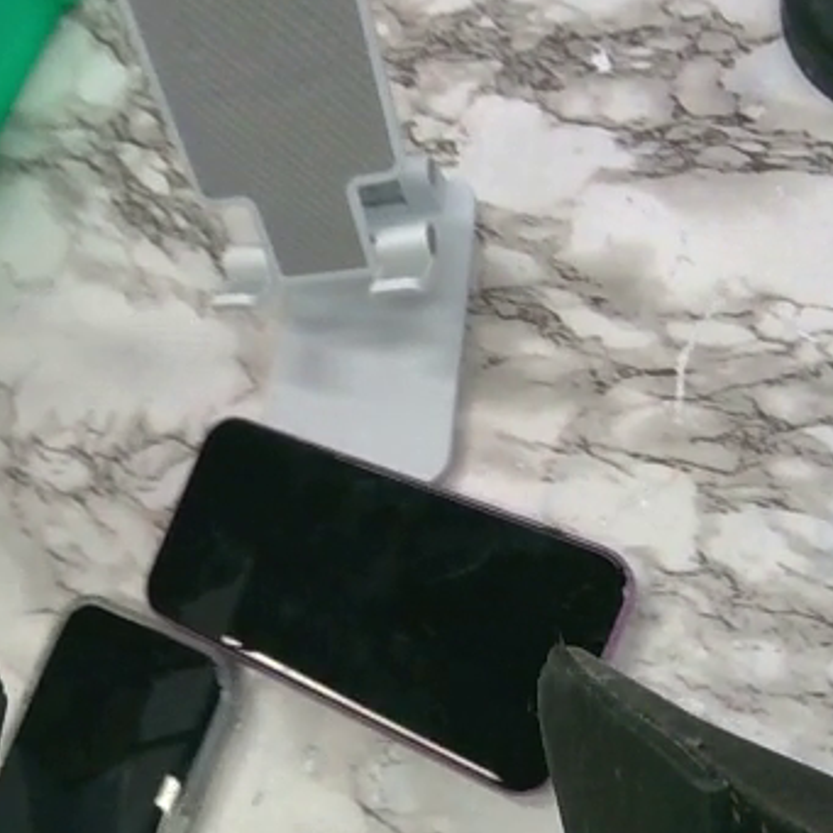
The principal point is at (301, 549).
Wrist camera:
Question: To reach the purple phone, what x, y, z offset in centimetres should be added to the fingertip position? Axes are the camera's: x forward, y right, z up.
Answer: (12.9, 3.6, 0.4)

